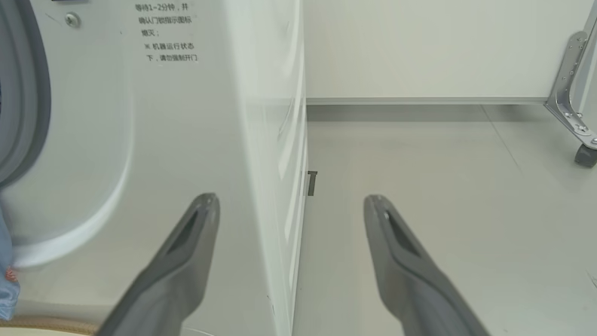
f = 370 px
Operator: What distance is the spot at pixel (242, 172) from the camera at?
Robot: The camera is separated from the spot at pixel (242, 172) by 24.3 centimeters.
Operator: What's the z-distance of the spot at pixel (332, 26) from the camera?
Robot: Looking through the camera, the spot at pixel (332, 26) is about 77.2 centimeters away.
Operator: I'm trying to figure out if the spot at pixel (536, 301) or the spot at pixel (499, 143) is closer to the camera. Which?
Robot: Between the spot at pixel (536, 301) and the spot at pixel (499, 143), the one closer to the camera is the spot at pixel (536, 301).
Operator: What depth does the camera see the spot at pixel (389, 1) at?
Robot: The camera sees the spot at pixel (389, 1) at a depth of 74.1 centimeters.
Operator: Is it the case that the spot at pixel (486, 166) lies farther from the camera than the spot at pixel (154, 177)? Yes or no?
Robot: yes
